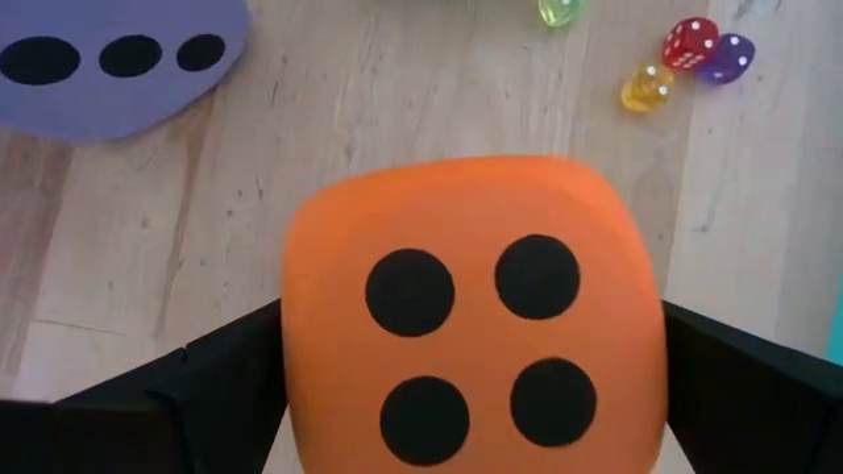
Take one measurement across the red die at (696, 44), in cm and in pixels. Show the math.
True size ≈ 1.8 cm
Opposite edges: (667, 37), (714, 49)
Apparent size = √((714 - 667)² + (49 - 37)²) = 49 px
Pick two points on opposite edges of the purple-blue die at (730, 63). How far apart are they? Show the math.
True size ≈ 1.4 cm
Opposite edges: (715, 52), (743, 73)
Apparent size = √((743 - 715)² + (73 - 52)²) = 35 px
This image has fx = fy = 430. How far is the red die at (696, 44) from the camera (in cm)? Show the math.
Depth = focal length × true size / apparent size = 430 × 1.8 / 49 = 15.8 cm
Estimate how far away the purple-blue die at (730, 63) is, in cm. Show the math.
Depth = focal length × true size / apparent size = 430 × 1.4 / 35 = 17.2 cm
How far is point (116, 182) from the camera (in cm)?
15.9
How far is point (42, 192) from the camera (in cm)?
15.7
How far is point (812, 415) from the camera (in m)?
0.060
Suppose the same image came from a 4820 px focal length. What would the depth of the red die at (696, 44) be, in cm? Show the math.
Depth = focal length × true size / apparent size = 4820 × 1.8 / 49 = 177.1 cm
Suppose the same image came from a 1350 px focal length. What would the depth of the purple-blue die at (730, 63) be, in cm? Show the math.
Depth = focal length × true size / apparent size = 1350 × 1.4 / 35 = 54.0 cm
